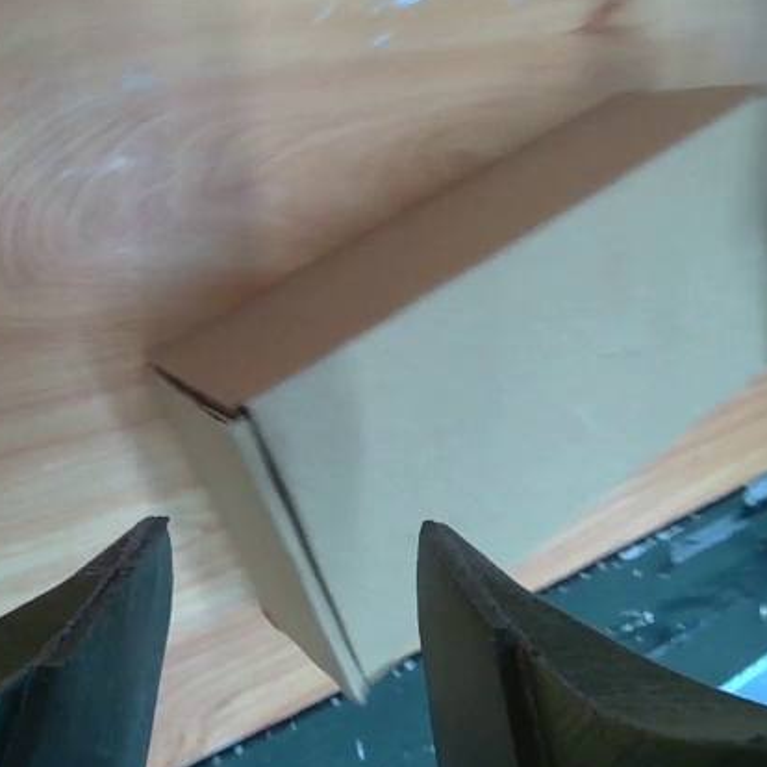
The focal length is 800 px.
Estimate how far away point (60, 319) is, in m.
0.189
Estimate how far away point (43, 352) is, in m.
0.190
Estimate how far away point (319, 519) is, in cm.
18.3
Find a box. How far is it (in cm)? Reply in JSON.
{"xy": [462, 373], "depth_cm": 19.2}
